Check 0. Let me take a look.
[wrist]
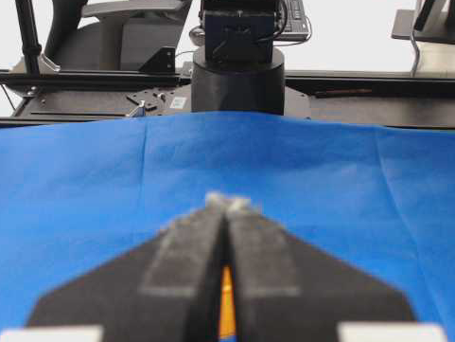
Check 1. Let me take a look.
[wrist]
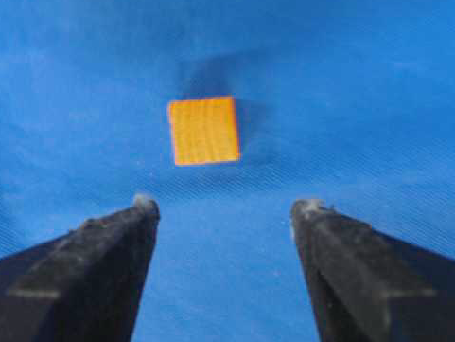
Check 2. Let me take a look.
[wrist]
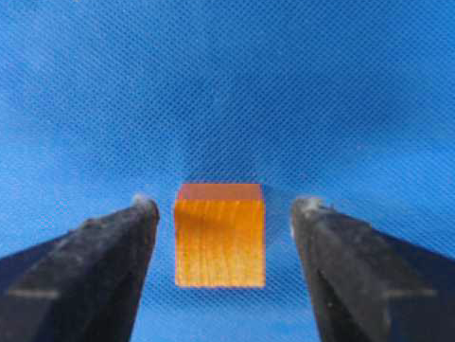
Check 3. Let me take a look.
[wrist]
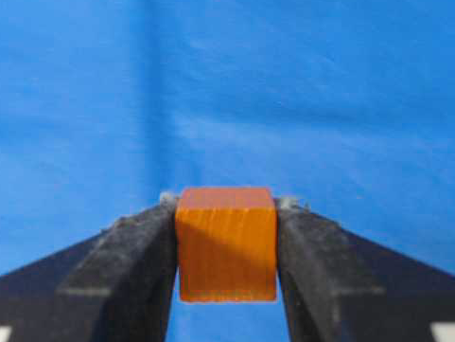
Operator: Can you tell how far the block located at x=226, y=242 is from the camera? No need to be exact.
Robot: 15 centimetres
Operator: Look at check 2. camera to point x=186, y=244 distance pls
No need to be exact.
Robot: 17 centimetres
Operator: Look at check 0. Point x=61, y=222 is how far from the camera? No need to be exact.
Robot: 64 centimetres
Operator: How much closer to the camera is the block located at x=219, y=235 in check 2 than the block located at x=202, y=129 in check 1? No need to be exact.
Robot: 7 centimetres
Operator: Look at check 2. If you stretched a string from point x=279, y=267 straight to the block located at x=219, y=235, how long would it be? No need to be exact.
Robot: 4 centimetres
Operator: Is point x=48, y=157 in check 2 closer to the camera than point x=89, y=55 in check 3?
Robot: yes
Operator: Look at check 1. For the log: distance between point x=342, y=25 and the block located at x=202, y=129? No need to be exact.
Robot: 8 centimetres
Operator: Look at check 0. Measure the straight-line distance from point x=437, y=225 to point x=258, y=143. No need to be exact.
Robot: 24 centimetres
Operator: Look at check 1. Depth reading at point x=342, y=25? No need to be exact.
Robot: 26 centimetres
